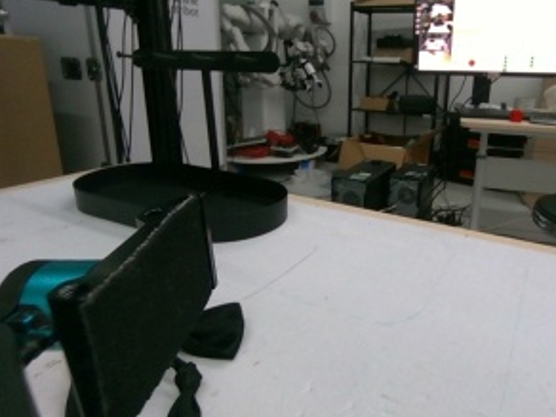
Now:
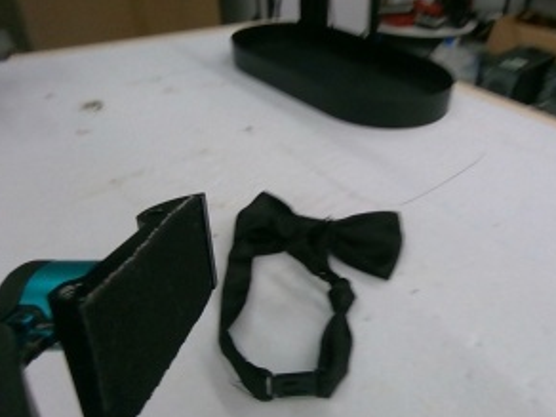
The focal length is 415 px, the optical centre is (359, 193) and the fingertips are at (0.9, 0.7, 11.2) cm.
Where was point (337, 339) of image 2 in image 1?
[184, 412]
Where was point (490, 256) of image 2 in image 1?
[321, 322]
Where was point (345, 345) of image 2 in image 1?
out of view
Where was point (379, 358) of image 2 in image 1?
out of view
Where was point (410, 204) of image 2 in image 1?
[253, 297]
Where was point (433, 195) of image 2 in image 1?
[273, 286]
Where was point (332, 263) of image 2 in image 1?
[180, 357]
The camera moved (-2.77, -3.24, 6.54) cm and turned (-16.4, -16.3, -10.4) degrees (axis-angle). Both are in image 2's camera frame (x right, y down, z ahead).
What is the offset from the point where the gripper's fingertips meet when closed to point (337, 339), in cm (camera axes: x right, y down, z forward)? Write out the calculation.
Same point in image 1: (184, 412)
Lens distortion: small
Corrected for the turn = (184, 412) rotated by (16.4, 16.3, 10.4) degrees = (300, 247)
Parallax in y = 247 - 339 = -92 px
Pixels from centre = 247 - 193 = 54 px
Depth = (focal length * move down - pixels from centre * move ahead) / parallax = (415 * (-3.24) - 54 * 6.54) / (-92) = (-1344.6 - 353.16) / (-92) = -1697.76 / (-92) = 18.5 cm
Right of the camera = (x - centre x) * depth / focal length = (337 - 359) * 18.5 / 415 = -1.0 cm
Down from the camera = (y - centre y) * depth / focal length = (339 - 193) * 18.5 / 415 = 6.5 cm
From the fingertips = (right, down, depth) - fingertips = (-1.0, 6.5, 18.5) - (0.9, 0.7, 11.2) = (-1.9, 5.8, 7.3) cm
If I closed now, would that point be between the fingertips? no
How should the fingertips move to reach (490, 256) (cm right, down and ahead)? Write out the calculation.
Same point in image 1: (321, 322)
Lens distortion: small
Corrected for the turn = (321, 322) rotated by (16.4, 16.3, 10.4) degrees = (428, 202)
Parallax in x = 428 - 490 = -62 px
Pixels from centre = 428 - 359 = 69 px
Depth = (focal length * move right - pixels from centre * move ahead) / parallax = (415 * (-2.77) - 69 * 6.54) / (-62) = (-1149.55 - 451.26) / (-62) = -1600.81 / (-62) = 25.8 cm
Right of the camera = (x - centre x) * depth / focal length = (490 - 359) * 25.8 / 415 = 8.1 cm
Down from the camera = (y - centre y) * depth / focal length = (256 - 193) * 25.8 / 415 = 3.9 cm
From the fingertips = (right, down, depth) - fingertips = (8.1, 3.9, 25.8) - (0.9, 0.7, 11.2) = (7.2, 3.2, 14.6) cm
If I closed now, would that point be between the fingertips? no
